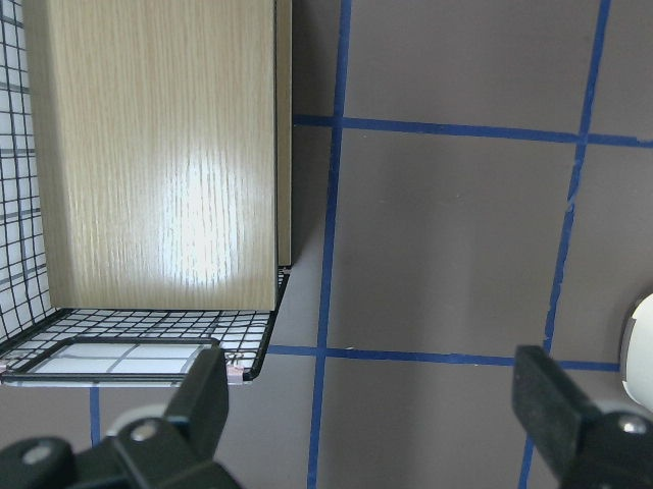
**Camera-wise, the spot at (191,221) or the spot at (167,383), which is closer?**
spot at (167,383)

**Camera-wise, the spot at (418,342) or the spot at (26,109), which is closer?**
spot at (26,109)

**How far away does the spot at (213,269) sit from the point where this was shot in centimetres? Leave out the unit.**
40.6

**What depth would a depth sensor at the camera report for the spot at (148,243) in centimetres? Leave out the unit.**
39.4

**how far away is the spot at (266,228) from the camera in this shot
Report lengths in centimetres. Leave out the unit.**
40.8

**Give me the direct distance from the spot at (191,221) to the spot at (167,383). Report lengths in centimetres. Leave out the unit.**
13.9

